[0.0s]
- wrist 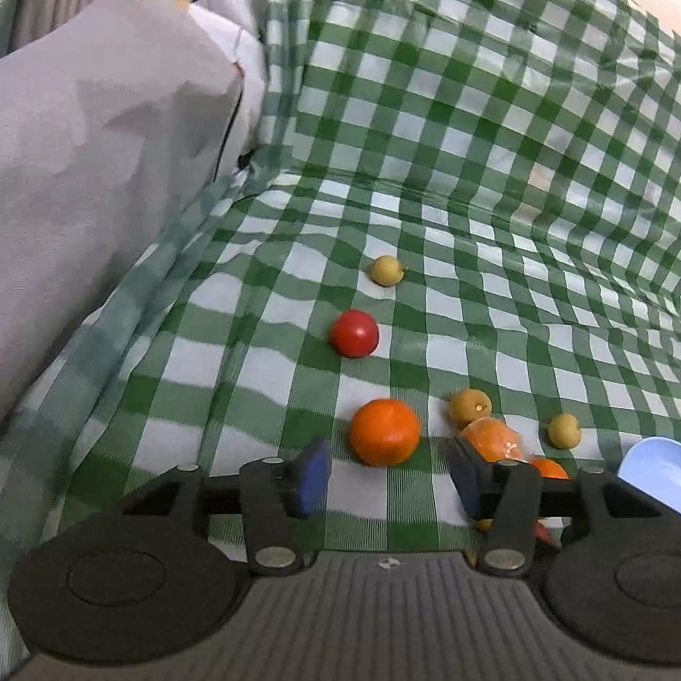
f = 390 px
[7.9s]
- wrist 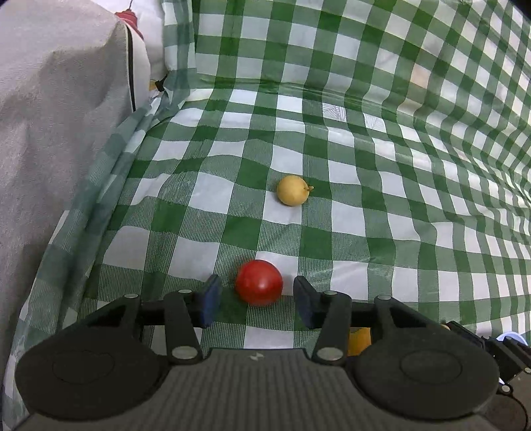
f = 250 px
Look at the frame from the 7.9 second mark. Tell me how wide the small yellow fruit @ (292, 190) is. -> Looks like 2.8 centimetres.
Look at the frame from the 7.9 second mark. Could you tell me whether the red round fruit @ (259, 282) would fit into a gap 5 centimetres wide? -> yep
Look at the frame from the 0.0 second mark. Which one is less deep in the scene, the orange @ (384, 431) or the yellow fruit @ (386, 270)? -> The orange is closest.
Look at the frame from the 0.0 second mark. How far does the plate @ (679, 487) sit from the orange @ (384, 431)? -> 27.4 centimetres or so.
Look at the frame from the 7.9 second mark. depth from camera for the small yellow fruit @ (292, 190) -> That's 19.4 centimetres.
